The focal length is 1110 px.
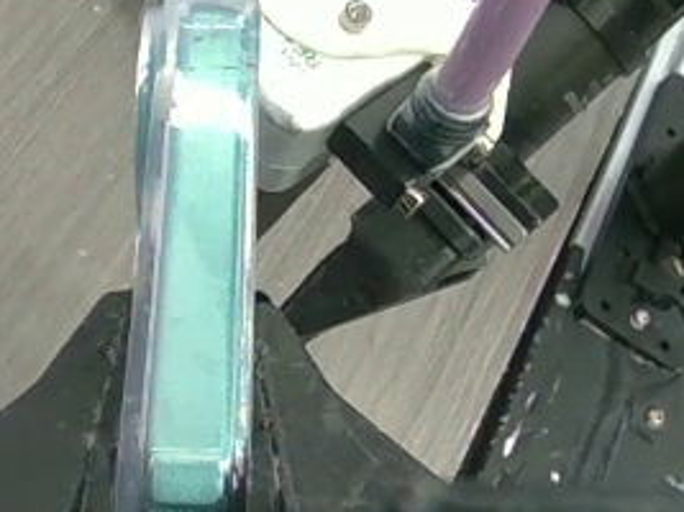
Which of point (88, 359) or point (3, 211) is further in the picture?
point (3, 211)

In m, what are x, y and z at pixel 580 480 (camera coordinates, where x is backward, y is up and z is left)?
(-0.600, -0.114, -0.120)

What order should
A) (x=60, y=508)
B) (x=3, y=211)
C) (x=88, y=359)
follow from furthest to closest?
(x=3, y=211) > (x=88, y=359) > (x=60, y=508)

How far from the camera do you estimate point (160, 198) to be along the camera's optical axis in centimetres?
10.5

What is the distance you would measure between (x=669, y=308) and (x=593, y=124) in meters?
0.124

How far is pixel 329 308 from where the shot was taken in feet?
0.956

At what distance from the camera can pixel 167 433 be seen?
9.2cm

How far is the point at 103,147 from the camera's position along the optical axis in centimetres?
56.3

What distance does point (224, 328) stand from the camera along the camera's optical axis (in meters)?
0.098

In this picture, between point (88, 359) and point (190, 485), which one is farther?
point (88, 359)

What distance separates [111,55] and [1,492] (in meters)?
0.533

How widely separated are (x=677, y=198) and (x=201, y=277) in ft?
1.940

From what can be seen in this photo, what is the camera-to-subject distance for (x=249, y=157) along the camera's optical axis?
0.356 ft

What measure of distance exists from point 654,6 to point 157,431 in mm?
201

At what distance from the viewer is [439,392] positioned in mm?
588

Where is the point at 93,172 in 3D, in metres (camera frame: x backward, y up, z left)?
(-0.555, 0.043, 0.128)

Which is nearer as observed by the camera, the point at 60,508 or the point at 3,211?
the point at 60,508

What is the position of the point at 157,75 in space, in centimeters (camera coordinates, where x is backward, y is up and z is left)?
(-11.3, 1.9, 1.9)

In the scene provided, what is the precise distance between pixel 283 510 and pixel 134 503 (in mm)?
18

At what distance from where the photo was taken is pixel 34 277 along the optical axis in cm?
52.1

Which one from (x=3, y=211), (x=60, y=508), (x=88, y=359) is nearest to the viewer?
(x=60, y=508)

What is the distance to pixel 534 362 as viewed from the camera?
61.7 cm
